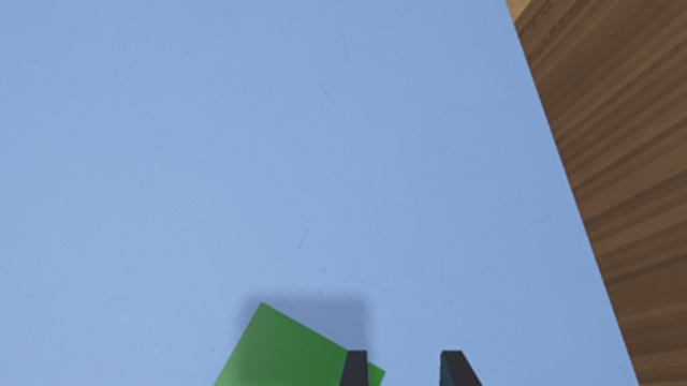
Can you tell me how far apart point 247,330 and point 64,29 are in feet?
0.693

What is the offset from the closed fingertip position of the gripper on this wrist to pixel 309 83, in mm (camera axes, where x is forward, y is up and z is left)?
(254, 109, 34)

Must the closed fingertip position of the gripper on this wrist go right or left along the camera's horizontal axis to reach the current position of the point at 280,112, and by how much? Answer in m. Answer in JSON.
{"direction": "left", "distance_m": 0.051}

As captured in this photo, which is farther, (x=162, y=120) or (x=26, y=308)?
(x=162, y=120)

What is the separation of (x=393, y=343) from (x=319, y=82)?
6.69 inches

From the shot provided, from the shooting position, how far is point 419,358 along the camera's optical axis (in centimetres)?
32.3

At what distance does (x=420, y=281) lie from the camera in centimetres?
34.0

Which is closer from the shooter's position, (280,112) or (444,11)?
(280,112)

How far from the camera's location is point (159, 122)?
1.111ft

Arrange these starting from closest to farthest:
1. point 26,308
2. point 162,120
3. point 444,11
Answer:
1. point 26,308
2. point 162,120
3. point 444,11

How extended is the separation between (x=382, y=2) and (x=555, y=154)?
0.528 feet

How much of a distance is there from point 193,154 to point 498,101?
210 mm

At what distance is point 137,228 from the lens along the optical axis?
31.4cm

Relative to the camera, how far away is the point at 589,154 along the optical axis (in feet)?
2.622

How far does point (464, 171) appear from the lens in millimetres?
375

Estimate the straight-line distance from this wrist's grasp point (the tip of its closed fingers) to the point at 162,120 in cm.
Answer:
26.4

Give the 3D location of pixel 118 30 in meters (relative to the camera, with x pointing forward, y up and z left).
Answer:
(0.354, 0.100, 0.138)

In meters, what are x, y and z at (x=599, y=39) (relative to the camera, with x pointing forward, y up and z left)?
(0.759, 0.202, -0.336)

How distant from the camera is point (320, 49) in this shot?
0.383 metres

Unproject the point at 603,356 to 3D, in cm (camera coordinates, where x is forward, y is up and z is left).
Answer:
(35.0, -9.9, -15.8)

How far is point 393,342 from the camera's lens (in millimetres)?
323

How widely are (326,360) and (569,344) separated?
150 mm

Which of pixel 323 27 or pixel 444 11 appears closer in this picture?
pixel 323 27

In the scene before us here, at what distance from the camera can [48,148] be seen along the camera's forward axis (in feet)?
1.044

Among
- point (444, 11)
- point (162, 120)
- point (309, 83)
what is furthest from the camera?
point (444, 11)
